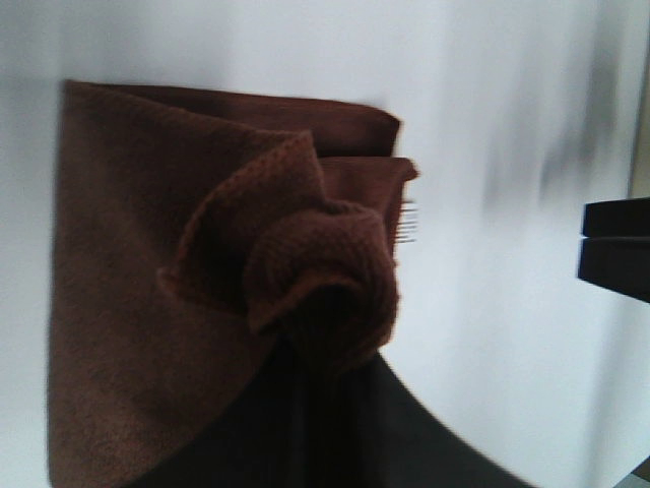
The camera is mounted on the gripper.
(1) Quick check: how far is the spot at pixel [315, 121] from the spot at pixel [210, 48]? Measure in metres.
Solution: approximately 0.059 metres
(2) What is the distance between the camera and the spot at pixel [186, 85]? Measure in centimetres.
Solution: approximately 20.9 centimetres
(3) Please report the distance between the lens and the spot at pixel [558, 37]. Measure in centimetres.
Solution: approximately 34.0 centimetres
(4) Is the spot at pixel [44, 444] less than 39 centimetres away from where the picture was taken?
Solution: yes
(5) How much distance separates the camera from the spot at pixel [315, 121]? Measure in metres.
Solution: approximately 0.243 metres
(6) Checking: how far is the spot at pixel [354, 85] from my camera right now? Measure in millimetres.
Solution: approximately 255 millimetres
